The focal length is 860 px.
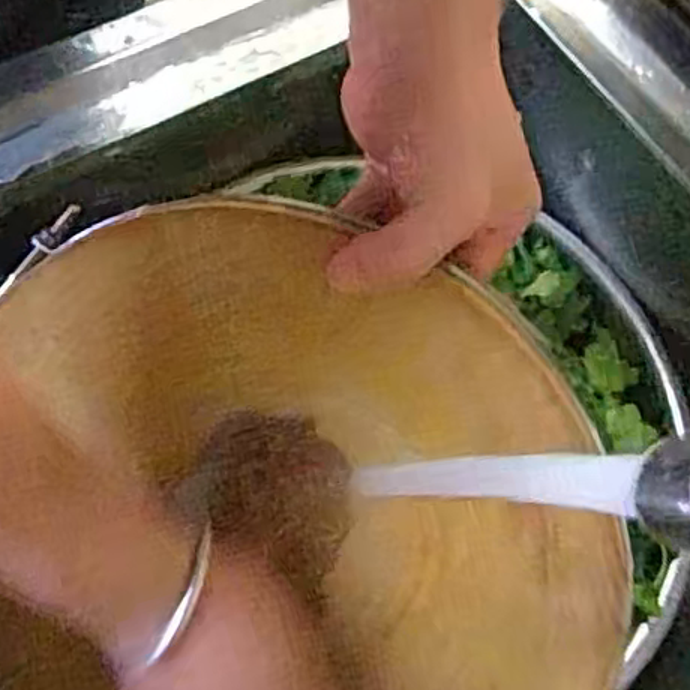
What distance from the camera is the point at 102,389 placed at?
0.38 m

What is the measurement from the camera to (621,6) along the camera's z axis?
1.878 ft

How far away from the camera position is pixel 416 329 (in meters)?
0.37

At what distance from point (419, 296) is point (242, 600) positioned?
0.15 meters

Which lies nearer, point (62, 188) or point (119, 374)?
point (119, 374)

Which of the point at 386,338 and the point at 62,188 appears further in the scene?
the point at 62,188

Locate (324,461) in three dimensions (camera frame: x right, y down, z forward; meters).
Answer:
(-0.010, 0.050, 0.379)

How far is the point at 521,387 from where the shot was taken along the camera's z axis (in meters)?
0.35

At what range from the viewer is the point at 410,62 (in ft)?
1.10

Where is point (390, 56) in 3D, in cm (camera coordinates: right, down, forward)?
(1.7, -11.4, 34.1)

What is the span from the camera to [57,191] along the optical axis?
0.48 meters

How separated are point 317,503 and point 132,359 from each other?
0.344 feet

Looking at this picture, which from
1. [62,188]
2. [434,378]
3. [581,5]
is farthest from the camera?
[581,5]

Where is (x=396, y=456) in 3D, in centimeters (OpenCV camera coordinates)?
(2.1, 4.7, 37.2)

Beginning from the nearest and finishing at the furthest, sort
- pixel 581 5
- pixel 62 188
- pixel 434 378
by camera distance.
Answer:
pixel 434 378 < pixel 62 188 < pixel 581 5

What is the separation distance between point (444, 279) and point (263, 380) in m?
0.09

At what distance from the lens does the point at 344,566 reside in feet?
1.26

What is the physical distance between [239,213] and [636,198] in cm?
31.2

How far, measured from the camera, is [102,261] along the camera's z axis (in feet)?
1.27

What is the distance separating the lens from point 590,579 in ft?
1.19

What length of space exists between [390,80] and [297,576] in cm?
21.5

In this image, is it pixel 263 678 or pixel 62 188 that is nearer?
pixel 263 678

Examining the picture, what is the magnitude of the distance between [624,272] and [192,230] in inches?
13.34
